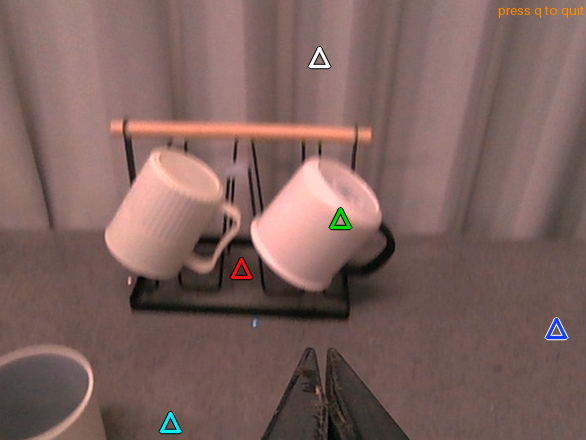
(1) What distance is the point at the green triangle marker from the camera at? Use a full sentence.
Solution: Measured from the camera, the point at the green triangle marker is 439 mm away.
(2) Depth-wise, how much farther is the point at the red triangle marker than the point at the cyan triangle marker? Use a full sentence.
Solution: Taking the point at the cyan triangle marker as the reference, the point at the red triangle marker is farther away by 186 mm.
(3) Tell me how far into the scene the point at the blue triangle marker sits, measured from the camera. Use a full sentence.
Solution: The point at the blue triangle marker appears at a camera distance of 534 mm.
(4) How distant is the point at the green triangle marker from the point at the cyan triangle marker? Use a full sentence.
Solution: The straight-line distance between the point at the cyan triangle marker and the point at the green triangle marker is 217 mm.
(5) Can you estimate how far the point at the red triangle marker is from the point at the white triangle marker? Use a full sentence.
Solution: The point at the white triangle marker and the point at the red triangle marker are 255 mm apart.
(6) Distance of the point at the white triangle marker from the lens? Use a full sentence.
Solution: From the lens, the point at the white triangle marker is about 603 mm away.
